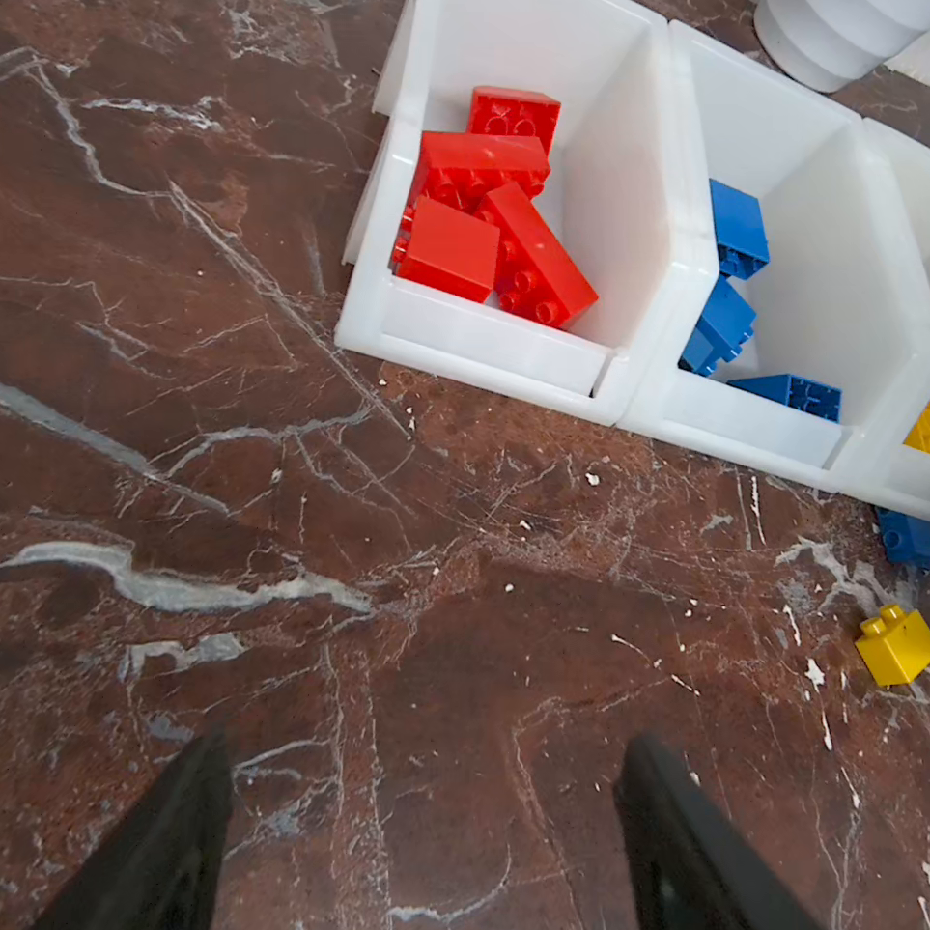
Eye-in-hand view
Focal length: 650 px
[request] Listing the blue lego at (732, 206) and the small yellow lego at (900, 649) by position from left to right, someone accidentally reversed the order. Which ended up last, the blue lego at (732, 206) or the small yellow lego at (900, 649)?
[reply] The blue lego
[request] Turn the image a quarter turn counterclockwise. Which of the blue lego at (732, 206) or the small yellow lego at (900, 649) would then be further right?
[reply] The small yellow lego
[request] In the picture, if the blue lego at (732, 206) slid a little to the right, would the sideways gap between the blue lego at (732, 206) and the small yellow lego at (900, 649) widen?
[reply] No
